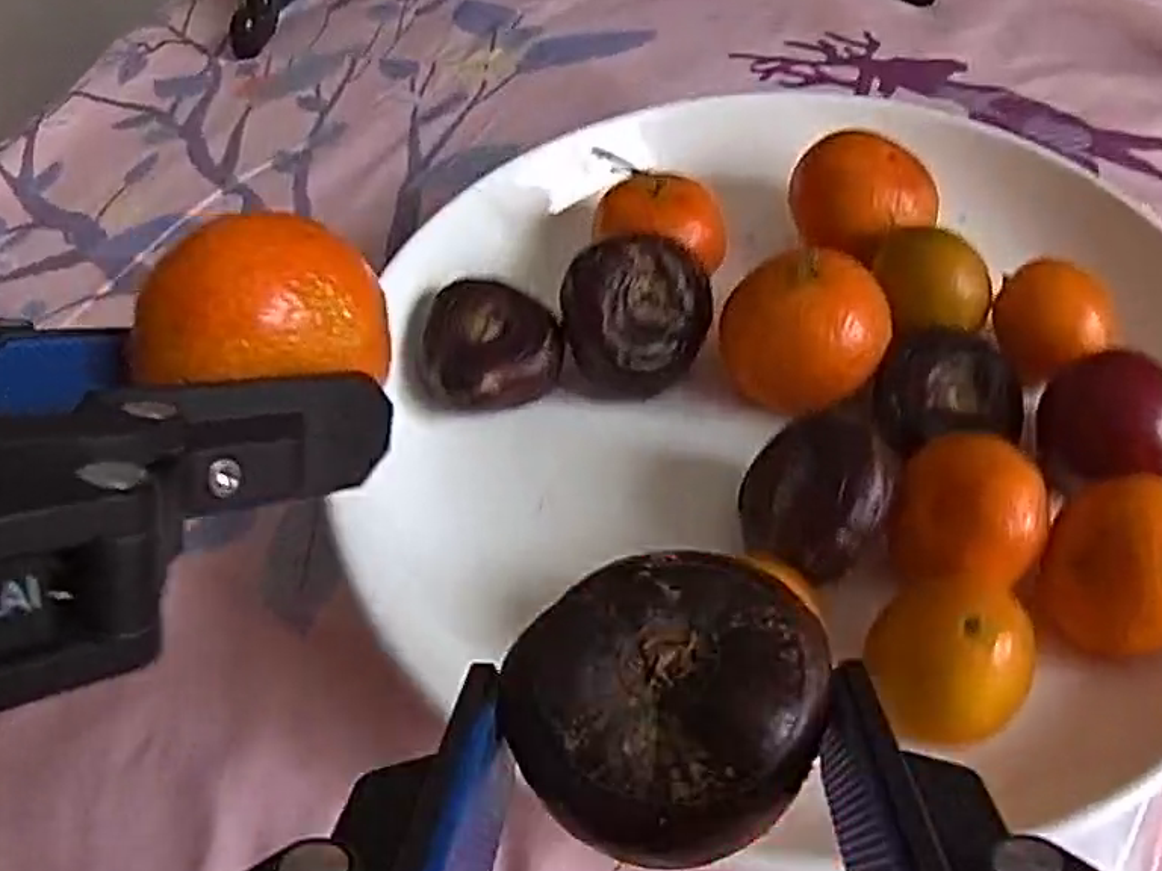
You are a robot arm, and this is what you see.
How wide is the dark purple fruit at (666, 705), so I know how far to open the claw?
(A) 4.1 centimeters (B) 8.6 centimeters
(A)
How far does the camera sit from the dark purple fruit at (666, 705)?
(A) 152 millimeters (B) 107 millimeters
(B)
